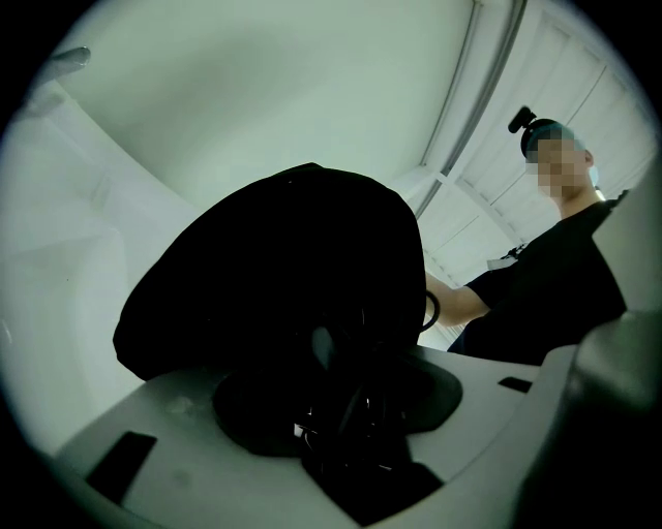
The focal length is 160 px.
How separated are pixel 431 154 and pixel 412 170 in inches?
10.70

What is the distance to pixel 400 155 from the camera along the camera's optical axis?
101.8cm

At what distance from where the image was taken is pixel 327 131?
52.4cm

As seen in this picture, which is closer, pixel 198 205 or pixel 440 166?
pixel 198 205

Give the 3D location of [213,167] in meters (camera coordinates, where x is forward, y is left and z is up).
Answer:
(0.358, 0.355, 0.289)

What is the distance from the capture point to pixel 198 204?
403 millimetres

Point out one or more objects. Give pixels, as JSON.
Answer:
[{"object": "bag", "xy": [278, 270]}]

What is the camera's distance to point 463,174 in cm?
126.4

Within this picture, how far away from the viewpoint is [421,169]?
1.332 metres

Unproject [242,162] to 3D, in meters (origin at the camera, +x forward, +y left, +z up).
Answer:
(0.415, 0.291, 0.330)

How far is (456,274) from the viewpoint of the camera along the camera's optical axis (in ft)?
8.090

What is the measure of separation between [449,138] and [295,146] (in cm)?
141.7

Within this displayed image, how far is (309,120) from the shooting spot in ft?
1.436

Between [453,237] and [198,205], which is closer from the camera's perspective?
[198,205]

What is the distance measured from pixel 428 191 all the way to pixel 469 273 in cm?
163.9

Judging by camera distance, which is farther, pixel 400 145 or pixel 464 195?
pixel 464 195

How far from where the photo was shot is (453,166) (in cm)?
119.3

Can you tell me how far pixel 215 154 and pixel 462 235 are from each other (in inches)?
104.73
